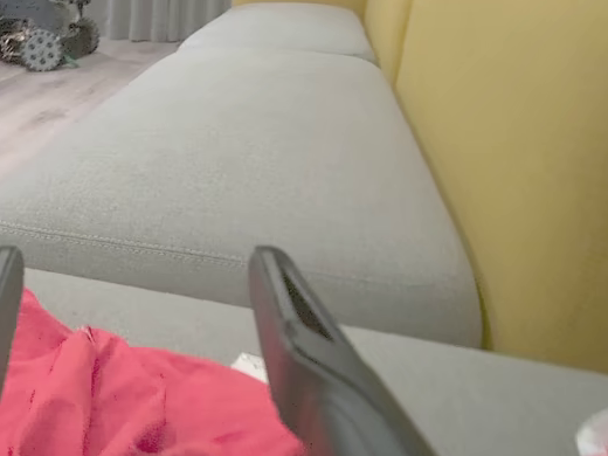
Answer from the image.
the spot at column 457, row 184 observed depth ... 815 millimeters
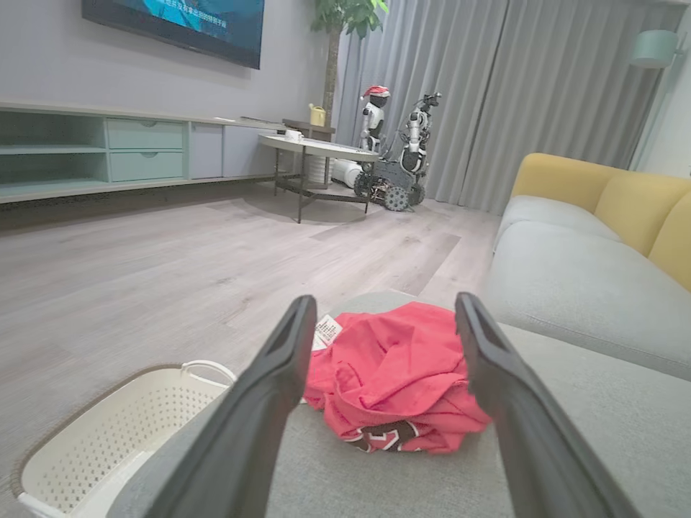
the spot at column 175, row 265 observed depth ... 1409 millimeters
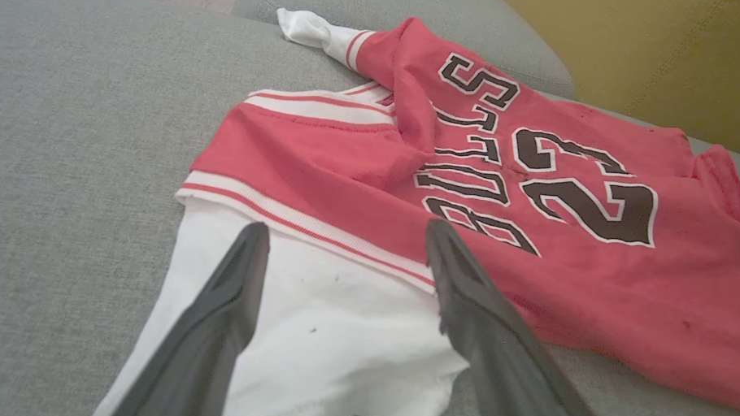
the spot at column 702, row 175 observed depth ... 312 millimeters
